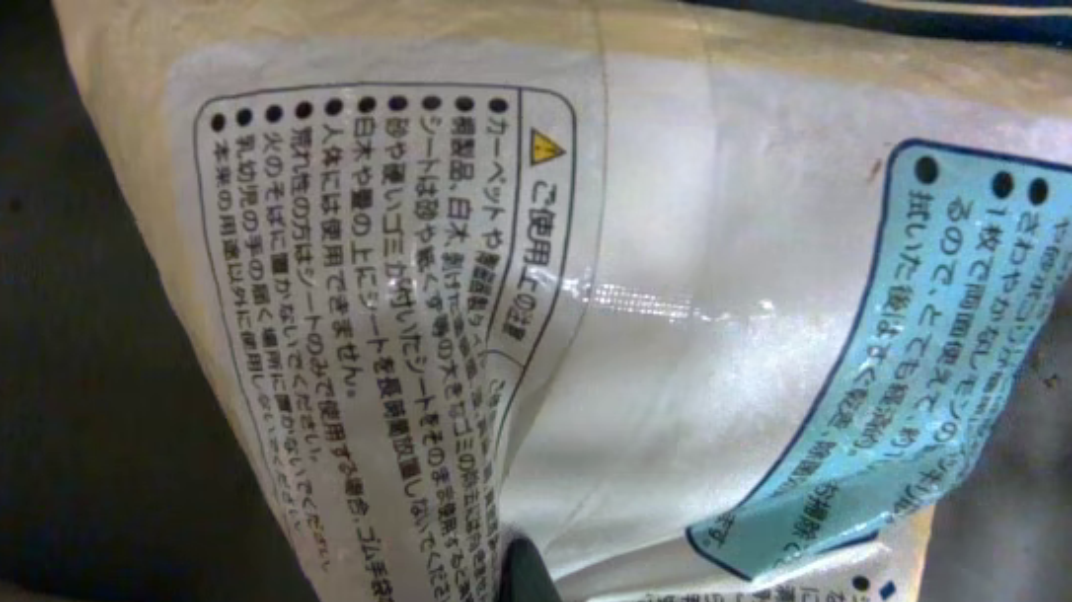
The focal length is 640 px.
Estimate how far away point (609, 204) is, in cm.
9.6
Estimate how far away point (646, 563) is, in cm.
10.8
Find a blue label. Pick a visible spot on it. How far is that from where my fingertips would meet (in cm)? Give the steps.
Where the fingertips would meet: pixel (483, 583), depth ≈ 9.5 cm
Blue label: pixel (990, 216), depth ≈ 10.1 cm
Forward = object depth - fingertip depth = 10.1 - 9.5 = 0.6 cm
Right of the fingertips ≈ 8.1 cm
Down from the fingertips ≈ -5.6 cm
Distance = √(forward² + right² + down²) = √(0.6² + 8.1² + (-5.6)²) = 9.9 cm
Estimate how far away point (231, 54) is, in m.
0.091
